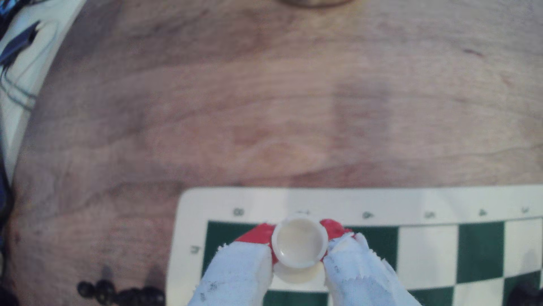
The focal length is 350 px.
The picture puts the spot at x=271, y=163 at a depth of twenty-one centimetres.
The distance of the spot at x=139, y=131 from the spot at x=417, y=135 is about nineteen centimetres.
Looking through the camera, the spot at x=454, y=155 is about twenty centimetres away.
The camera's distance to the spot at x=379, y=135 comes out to twenty-one centimetres.
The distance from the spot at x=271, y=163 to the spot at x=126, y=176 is ten centimetres.
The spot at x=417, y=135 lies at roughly twenty centimetres from the camera.
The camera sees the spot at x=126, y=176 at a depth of twenty-two centimetres.
